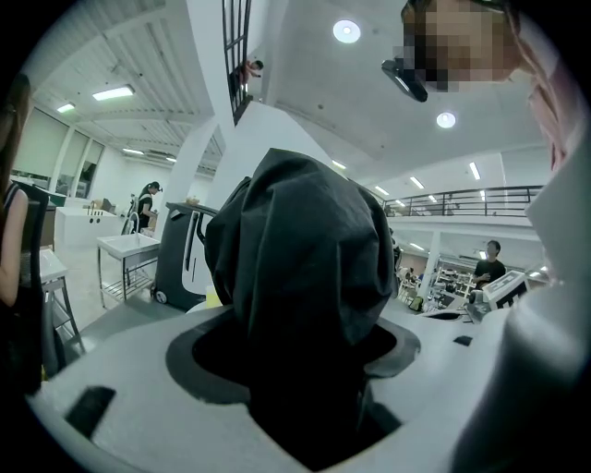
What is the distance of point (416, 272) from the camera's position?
518.9 cm

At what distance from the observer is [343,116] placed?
423.7cm

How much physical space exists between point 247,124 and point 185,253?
2.907m

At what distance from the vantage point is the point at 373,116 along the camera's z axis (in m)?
3.691

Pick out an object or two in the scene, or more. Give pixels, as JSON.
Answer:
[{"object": "black folded umbrella", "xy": [304, 276]}]

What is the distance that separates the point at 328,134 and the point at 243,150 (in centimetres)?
475.3

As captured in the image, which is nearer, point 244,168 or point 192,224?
point 192,224

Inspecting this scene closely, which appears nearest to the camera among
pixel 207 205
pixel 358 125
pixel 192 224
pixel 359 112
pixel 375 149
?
pixel 192 224

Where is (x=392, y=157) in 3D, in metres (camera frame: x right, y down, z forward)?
(4.320, -3.493, 5.027)

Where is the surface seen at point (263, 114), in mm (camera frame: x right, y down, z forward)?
(-732, -2731, 2506)

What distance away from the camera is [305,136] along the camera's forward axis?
9.057 feet

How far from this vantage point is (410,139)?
3.729 meters

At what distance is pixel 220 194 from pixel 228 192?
0.165 meters

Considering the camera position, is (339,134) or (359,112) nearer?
(359,112)

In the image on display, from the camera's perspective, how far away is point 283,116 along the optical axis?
2613mm

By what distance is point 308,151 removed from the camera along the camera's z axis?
2796mm

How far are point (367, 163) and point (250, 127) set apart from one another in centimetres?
599.9

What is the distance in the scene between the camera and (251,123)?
8.088ft
